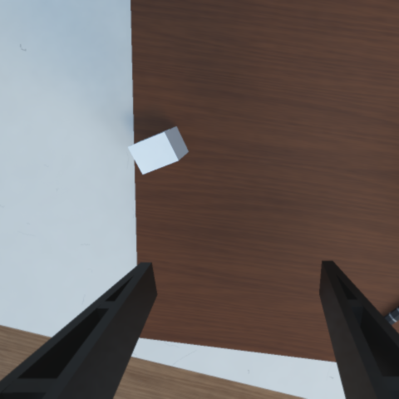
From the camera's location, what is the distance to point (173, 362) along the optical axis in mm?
321

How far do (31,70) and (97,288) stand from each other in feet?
0.620

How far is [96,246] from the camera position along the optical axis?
28.2 centimetres

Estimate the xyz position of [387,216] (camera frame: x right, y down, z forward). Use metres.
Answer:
(0.152, 0.014, 0.212)

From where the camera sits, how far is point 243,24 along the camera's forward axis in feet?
0.619

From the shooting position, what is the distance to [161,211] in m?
0.254

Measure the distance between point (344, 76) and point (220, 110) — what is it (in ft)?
0.296

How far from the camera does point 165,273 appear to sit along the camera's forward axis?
0.278m

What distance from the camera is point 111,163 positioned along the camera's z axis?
0.248 meters

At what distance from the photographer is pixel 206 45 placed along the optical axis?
0.653 feet

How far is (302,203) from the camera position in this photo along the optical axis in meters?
0.224

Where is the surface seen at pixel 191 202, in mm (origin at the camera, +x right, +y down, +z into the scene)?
(-5, 2, 245)

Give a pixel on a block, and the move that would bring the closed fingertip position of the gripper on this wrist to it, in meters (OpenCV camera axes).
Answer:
[159, 150], offset (-0.042, -0.066, 0.083)
